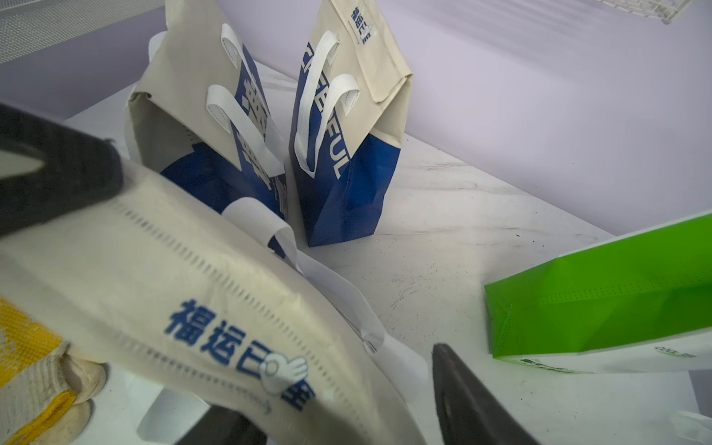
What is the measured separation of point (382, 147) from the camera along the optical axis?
26.1 centimetres

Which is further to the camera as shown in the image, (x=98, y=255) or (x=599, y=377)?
(x=599, y=377)

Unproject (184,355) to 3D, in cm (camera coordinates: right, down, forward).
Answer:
(-4.2, 3.3, 6.3)

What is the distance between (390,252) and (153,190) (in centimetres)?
36.6

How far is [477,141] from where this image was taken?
1.764 feet

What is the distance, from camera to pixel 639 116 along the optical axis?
0.397 meters

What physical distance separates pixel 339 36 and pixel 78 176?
27.8 centimetres

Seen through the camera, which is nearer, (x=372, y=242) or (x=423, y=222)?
(x=372, y=242)

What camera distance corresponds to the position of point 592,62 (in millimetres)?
380

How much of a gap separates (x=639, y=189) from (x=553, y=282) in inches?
14.62

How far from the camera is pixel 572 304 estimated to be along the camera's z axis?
0.268m

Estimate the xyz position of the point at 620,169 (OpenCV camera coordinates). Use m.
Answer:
(0.495, -0.082, 0.458)

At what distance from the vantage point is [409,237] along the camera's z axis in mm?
434

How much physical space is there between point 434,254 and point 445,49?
1.129 feet

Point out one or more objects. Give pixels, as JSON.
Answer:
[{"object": "white handle", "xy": [346, 300]}]

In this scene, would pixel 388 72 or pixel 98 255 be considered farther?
pixel 388 72

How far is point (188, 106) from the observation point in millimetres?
172

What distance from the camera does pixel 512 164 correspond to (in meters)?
0.538
